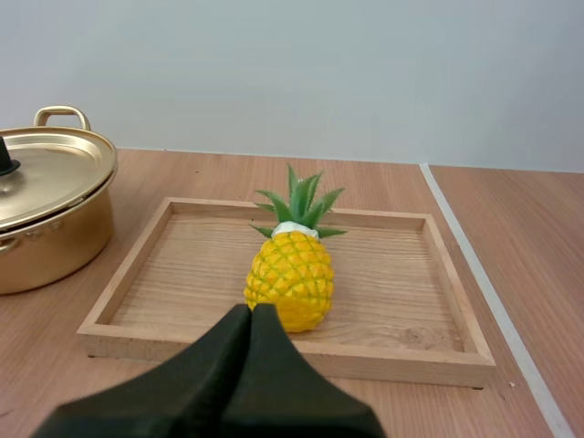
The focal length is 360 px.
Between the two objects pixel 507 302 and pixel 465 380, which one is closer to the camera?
pixel 465 380

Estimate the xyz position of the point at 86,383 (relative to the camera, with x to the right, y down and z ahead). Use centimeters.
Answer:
(-13.1, 10.2, 22.1)

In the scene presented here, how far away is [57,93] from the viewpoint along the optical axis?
1.452 ft

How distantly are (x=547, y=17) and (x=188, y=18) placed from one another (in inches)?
15.18

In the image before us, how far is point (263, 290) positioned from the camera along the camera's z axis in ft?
0.713

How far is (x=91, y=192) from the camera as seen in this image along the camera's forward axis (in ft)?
0.875

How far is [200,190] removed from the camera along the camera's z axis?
1.331 ft

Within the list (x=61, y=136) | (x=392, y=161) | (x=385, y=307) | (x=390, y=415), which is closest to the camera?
(x=390, y=415)

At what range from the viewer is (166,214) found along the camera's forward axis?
337 mm

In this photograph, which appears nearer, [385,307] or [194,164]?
[385,307]

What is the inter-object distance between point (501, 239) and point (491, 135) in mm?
169

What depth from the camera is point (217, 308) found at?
0.857ft

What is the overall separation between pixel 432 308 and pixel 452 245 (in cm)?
9.6

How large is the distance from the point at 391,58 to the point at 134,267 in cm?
34.7

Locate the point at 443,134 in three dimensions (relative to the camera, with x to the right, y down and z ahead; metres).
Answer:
(0.190, -0.113, 0.451)

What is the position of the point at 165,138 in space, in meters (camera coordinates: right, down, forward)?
(-0.173, -0.114, 0.474)

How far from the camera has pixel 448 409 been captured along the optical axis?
0.213 m

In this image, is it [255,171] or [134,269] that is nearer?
[134,269]

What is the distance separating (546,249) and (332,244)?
21.0 cm

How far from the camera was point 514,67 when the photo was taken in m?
0.402

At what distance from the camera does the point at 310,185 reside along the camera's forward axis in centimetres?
27.5

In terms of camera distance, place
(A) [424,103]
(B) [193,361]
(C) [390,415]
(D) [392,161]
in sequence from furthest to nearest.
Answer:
(D) [392,161], (A) [424,103], (C) [390,415], (B) [193,361]

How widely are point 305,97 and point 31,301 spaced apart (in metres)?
0.344
